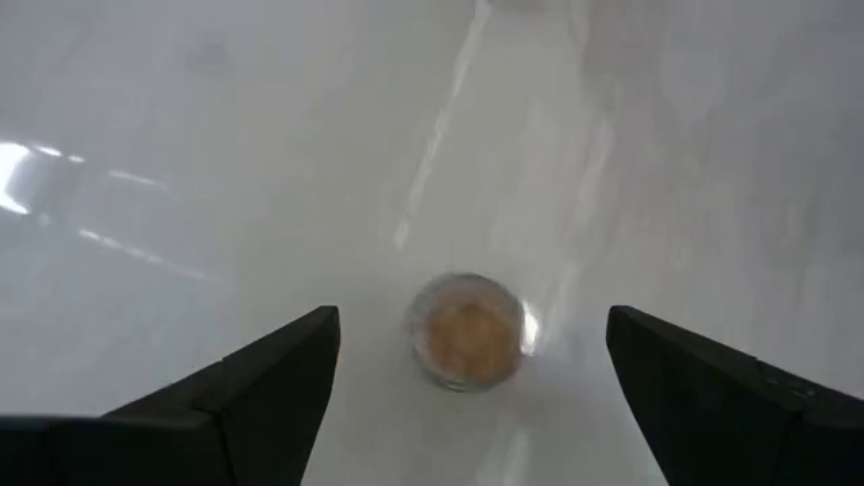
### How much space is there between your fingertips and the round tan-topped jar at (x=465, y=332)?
3.4 centimeters.

